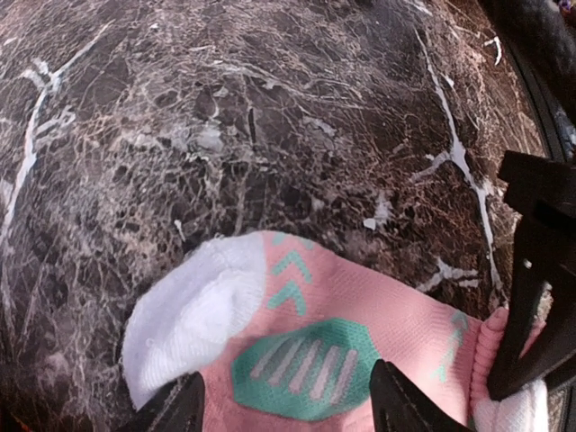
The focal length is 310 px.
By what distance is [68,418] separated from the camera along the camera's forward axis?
0.082 meters

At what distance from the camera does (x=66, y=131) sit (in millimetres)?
109

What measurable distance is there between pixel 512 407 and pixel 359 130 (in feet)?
0.474

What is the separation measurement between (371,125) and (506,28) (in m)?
0.267

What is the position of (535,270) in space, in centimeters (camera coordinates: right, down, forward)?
(10.7, 2.2, 9.8)

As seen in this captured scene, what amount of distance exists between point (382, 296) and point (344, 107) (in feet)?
0.292

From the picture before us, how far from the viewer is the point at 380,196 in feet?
0.437

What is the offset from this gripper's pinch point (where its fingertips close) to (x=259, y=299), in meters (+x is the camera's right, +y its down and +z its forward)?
(-0.010, -0.025, 0.014)

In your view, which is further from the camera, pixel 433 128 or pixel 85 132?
pixel 433 128

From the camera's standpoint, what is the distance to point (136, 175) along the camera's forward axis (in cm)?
11.2

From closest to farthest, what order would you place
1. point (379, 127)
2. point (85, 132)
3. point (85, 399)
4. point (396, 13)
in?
1. point (85, 399)
2. point (85, 132)
3. point (379, 127)
4. point (396, 13)

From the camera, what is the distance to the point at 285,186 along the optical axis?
4.89 inches

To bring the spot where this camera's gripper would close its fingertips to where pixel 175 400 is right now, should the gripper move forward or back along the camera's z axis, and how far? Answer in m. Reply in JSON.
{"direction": "back", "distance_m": 0.024}

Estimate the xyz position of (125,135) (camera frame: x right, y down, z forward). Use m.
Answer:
(-0.065, -0.034, 0.115)

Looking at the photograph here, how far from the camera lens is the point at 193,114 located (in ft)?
0.406

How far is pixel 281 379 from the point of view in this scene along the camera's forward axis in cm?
9.7

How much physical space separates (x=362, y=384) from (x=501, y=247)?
11.5 centimetres

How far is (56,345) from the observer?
89 millimetres

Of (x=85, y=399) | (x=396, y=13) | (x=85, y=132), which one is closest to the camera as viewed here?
(x=85, y=399)

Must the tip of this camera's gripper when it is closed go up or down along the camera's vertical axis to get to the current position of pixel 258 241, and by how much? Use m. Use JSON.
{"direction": "up", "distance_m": 0.045}

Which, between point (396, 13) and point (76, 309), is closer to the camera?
point (76, 309)

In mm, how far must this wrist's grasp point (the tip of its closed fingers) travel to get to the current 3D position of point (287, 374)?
5

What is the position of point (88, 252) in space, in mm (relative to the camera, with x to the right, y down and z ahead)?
(-72, 13, 101)

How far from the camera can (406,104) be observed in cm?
15.2

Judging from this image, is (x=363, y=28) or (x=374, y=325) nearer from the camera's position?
(x=374, y=325)

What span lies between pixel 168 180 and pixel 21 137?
79mm

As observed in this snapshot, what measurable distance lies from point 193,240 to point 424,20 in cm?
22.3
